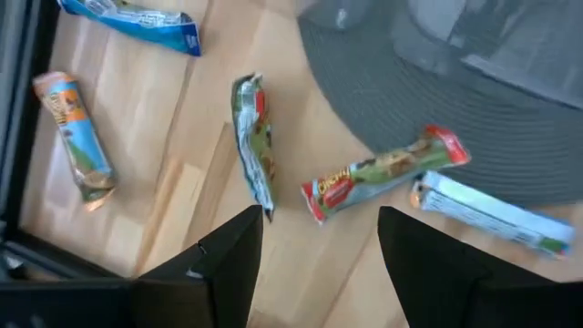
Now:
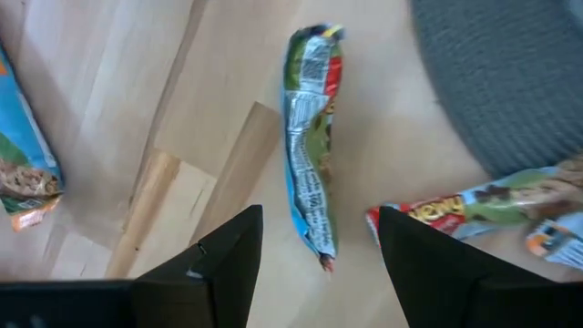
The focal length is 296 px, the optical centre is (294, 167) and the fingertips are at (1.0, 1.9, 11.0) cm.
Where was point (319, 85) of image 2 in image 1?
[253, 107]
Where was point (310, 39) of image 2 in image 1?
[243, 83]
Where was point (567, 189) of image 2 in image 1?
[405, 155]
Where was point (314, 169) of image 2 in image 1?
[256, 157]
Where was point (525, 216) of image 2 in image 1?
[386, 175]
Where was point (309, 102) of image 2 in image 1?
[248, 118]
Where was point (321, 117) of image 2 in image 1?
[260, 127]
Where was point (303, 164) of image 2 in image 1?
[249, 154]
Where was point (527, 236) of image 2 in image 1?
[410, 194]
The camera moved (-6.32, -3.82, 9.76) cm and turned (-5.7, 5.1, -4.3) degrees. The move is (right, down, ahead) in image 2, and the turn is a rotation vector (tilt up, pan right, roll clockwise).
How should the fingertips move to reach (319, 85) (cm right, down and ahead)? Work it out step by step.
In image 1: (253, 107)
Lens distortion: small
Without the rotation = (253, 107) rotated by (5.7, -5.1, 4.3) degrees = (230, 70)
Parallax in x = 230 - 319 = -89 px
Pixels from centre = 230 - 294 = -64 px
Depth = (focal length * move right - pixels from centre * move ahead) / parallax = (296 * (-6.32) - (-64) * 9.76) / (-89) = (-1870.72 - (-624.64)) / (-89) = -1246.08 / (-89) = 14.0 cm
Right of the camera = (x - centre x) * depth / focal length = (319 - 294) * 14.0 / 296 = 1.2 cm
Down from the camera = (y - centre y) * depth / focal length = (85 - 167) * 14.0 / 296 = -3.9 cm
From the fingertips = (right, down, depth) - fingertips = (1.2, -3.9, 14.0) - (1.0, 1.9, 11.0) = (0.2, -5.8, 3.0) cm
Is that point where the fingertips would close? no
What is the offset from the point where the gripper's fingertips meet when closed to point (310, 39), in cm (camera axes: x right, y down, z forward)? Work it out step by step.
In image 1: (243, 83)
Lens distortion: small
Without the rotation = (243, 83) rotated by (5.7, -5.1, 4.3) degrees = (221, 43)
Parallax in x = 221 - 310 = -89 px
Pixels from centre = 221 - 294 = -73 px
Depth = (focal length * move right - pixels from centre * move ahead) / parallax = (296 * (-6.32) - (-73) * 9.76) / (-89) = (-1870.72 - (-712.48)) / (-89) = -1158.24 / (-89) = 13.0 cm
Right of the camera = (x - centre x) * depth / focal length = (310 - 294) * 13.0 / 296 = 0.7 cm
Down from the camera = (y - centre y) * depth / focal length = (39 - 167) * 13.0 / 296 = -5.6 cm
From the fingertips = (right, down, depth) - fingertips = (0.7, -5.6, 13.0) - (1.0, 1.9, 11.0) = (-0.3, -7.5, 2.0) cm
Is that point where the fingertips would close? no
